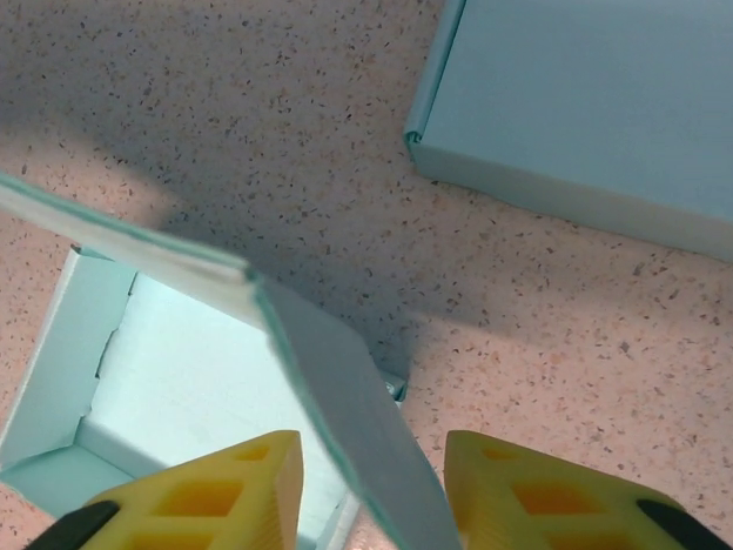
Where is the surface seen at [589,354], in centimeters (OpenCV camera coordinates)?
(9.1, 3.2, 18.7)

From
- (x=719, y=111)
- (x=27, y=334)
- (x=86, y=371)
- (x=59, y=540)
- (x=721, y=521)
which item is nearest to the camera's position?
(x=59, y=540)

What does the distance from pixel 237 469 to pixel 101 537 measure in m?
0.021

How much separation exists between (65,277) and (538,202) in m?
0.200

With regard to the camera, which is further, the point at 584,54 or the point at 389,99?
the point at 389,99

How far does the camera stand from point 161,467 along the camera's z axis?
0.221m

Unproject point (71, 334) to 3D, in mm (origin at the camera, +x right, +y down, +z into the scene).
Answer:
(-133, 27, 205)

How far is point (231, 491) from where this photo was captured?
6.9 cm

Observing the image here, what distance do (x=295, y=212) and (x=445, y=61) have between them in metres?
0.094

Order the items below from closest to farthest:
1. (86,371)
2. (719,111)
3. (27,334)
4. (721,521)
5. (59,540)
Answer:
1. (59,540)
2. (719,111)
3. (721,521)
4. (86,371)
5. (27,334)

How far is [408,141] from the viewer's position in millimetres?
170

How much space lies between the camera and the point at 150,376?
0.226 metres

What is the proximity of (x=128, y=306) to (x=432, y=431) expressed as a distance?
162 mm

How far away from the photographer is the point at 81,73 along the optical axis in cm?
25.2

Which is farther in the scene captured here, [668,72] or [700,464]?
[700,464]

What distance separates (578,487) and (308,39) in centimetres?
22.4

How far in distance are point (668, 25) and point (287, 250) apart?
0.168 meters

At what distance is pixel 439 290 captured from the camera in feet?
0.661

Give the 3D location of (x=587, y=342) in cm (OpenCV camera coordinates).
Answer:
(9.1, 2.8, 18.7)

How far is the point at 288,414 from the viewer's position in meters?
0.210

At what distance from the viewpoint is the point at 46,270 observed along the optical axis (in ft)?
0.808

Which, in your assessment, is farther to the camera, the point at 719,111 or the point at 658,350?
the point at 658,350

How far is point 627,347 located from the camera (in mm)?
184
